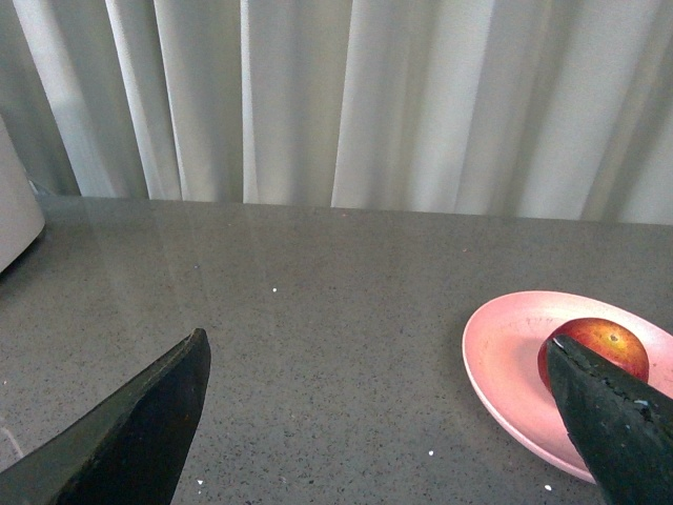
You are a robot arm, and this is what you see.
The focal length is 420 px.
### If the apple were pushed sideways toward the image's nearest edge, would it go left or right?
right

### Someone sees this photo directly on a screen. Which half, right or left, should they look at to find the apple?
right

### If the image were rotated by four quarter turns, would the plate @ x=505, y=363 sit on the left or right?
right

